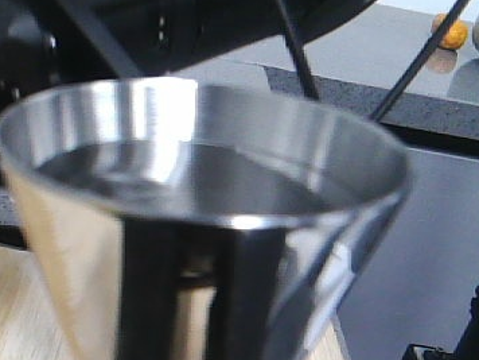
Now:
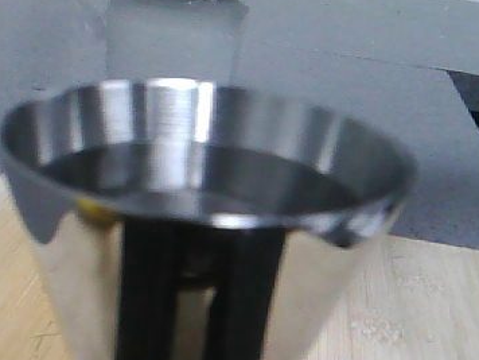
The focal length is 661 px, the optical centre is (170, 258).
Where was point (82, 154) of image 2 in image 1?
moved
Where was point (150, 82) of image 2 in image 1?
moved
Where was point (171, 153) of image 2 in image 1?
moved
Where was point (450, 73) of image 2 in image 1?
[266, 69]
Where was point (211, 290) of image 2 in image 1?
moved
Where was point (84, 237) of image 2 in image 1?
moved
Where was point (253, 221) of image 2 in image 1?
moved
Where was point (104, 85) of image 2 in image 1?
moved
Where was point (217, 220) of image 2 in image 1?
moved
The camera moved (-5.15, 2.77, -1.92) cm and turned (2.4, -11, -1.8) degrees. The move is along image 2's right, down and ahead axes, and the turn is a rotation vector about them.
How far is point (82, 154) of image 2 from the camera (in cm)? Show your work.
Match in image 1: it moved, so can't triangulate
Estimated depth ≈ 10.1 cm
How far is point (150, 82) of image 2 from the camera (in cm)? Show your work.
Match in image 1: it moved, so can't triangulate
Estimated depth ≈ 10.6 cm
